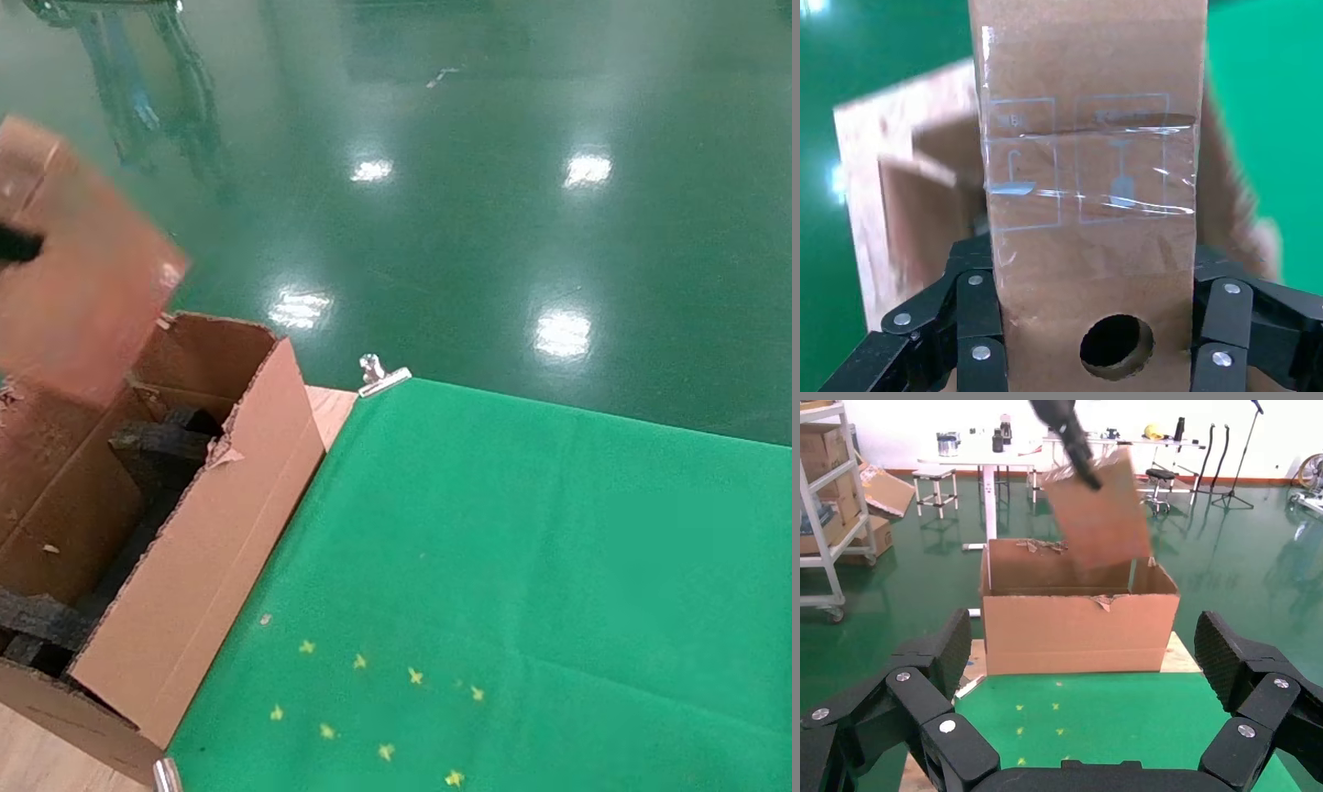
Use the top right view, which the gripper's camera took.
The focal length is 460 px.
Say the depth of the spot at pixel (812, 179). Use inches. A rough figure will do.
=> 23 in
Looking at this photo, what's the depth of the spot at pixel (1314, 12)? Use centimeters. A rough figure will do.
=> 56 cm
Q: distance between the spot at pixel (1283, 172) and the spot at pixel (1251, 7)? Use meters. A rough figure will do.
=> 0.20 m
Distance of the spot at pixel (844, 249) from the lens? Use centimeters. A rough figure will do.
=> 58 cm
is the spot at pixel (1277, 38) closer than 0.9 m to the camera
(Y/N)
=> Y
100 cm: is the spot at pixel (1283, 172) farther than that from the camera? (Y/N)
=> N
